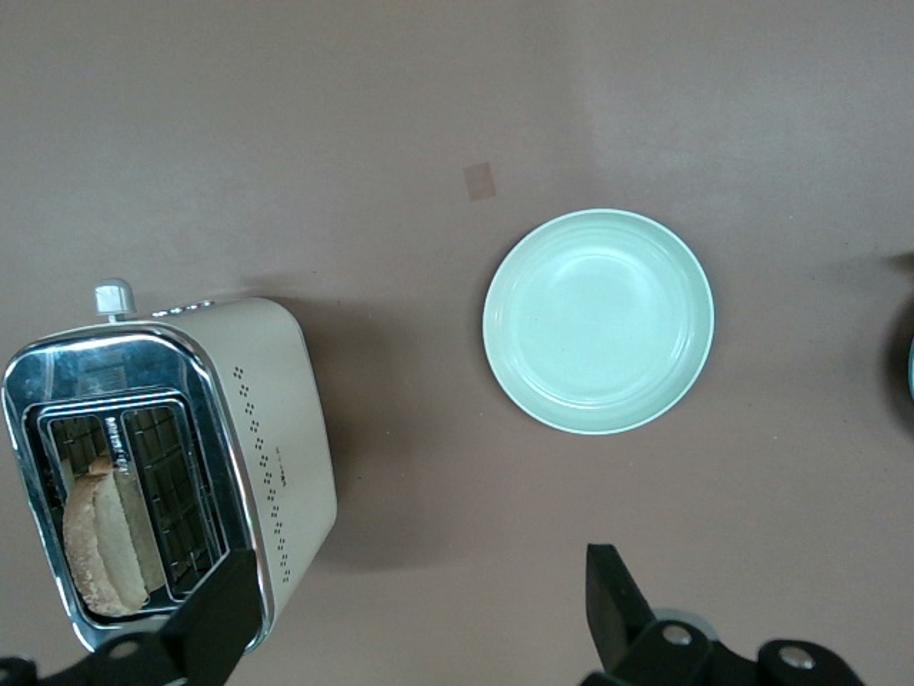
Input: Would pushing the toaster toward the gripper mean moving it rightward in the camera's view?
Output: yes
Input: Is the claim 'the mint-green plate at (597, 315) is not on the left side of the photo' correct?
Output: yes
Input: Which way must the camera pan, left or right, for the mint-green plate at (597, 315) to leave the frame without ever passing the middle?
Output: left
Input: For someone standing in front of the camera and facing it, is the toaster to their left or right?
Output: right
